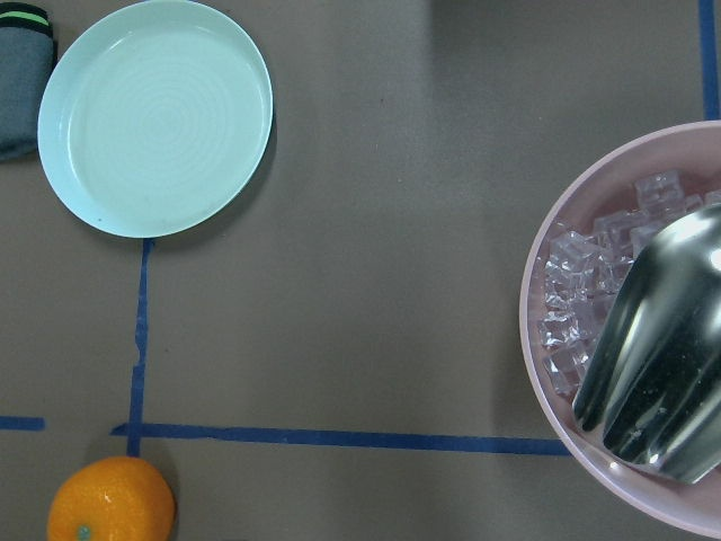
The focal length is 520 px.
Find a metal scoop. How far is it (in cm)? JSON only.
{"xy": [649, 395], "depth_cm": 27.1}
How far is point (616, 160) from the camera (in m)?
0.270
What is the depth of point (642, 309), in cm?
26.4
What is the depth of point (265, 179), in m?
0.392
